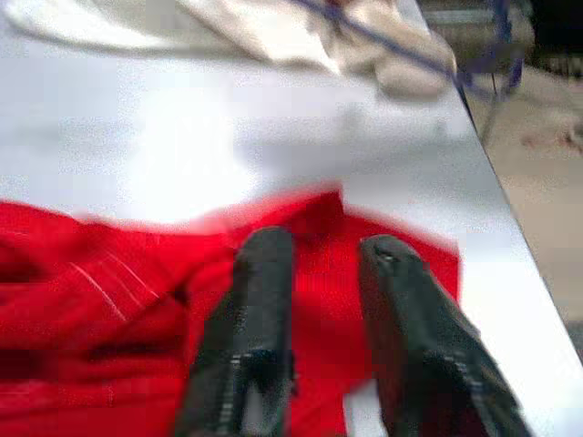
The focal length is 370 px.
Is pixel (224, 37) nearer to the point the photo was taken from than pixel (52, 143)?
1) No
2) Yes
1
Pixel (332, 63) or pixel (444, 109), which one's closer?
1) pixel (444, 109)
2) pixel (332, 63)
1
Give the 3D distance separating pixel (444, 109) and pixel (393, 315).
1) 103.4 cm
2) 67.3 cm
3) 43.9 cm
4) 28.6 cm
4
Which has more distance from the camera: pixel (147, 261) or pixel (393, 315)?
1) pixel (393, 315)
2) pixel (147, 261)
2
Camera-to-pixel (69, 18) range?
1) 20.9 cm
2) 44.7 cm
3) 95.8 cm
2
